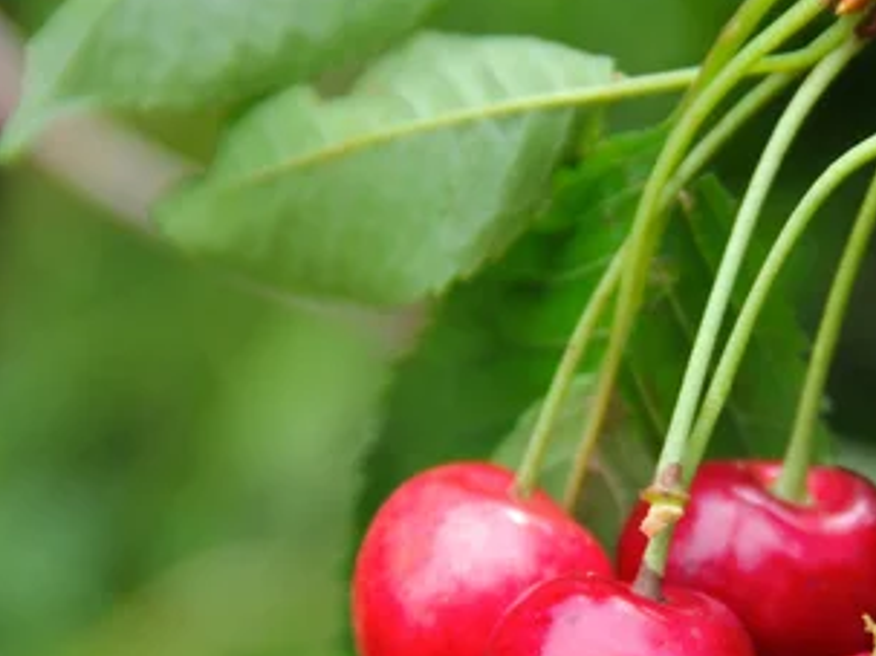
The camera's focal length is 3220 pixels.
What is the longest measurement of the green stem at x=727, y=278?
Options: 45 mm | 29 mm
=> 45 mm
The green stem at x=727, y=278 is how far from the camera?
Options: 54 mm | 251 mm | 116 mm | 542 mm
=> 251 mm
